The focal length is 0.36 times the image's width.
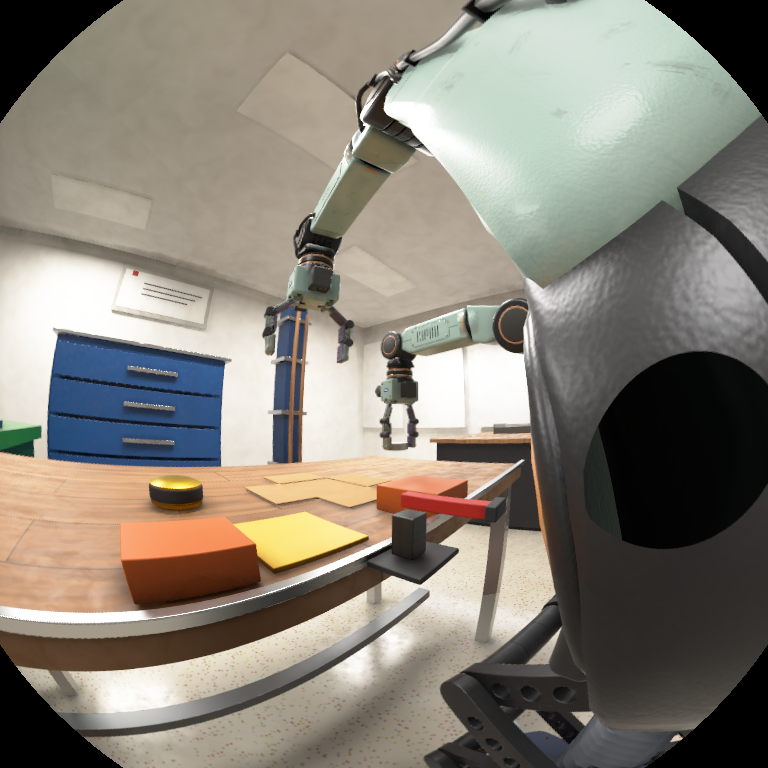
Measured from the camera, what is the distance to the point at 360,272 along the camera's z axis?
4295mm

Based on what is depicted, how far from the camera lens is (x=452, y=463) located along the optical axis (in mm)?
1094

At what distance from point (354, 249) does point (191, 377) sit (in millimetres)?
2774

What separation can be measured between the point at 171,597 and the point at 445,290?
5.320 meters

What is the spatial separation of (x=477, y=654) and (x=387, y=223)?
395.1 centimetres

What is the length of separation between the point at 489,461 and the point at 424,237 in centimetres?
288.9

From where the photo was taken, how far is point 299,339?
115.37 inches

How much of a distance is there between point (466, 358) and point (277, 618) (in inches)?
210.95

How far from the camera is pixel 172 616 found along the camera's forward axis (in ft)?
0.352

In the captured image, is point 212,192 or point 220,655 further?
point 212,192

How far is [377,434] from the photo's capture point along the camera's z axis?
638.9 cm

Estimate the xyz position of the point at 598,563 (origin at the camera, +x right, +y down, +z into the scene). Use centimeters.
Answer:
(1.4, 1.1, 1.1)

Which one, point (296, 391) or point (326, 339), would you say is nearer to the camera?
point (296, 391)

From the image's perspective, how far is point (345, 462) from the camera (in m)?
1.149

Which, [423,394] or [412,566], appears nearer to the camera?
[412,566]

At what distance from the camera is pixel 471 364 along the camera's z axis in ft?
16.865

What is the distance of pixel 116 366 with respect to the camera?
143.6cm

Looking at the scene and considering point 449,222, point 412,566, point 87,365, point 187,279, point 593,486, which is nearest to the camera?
point 593,486

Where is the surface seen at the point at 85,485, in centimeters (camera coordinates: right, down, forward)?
(-61.4, 20.9, 30.8)

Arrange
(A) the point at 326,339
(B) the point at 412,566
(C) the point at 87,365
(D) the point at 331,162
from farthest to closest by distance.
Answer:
(A) the point at 326,339, (D) the point at 331,162, (C) the point at 87,365, (B) the point at 412,566

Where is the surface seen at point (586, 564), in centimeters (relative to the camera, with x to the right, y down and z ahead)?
(1.3, 1.2, 1.2)

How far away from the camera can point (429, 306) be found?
5.672m

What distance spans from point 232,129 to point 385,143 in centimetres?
271.1
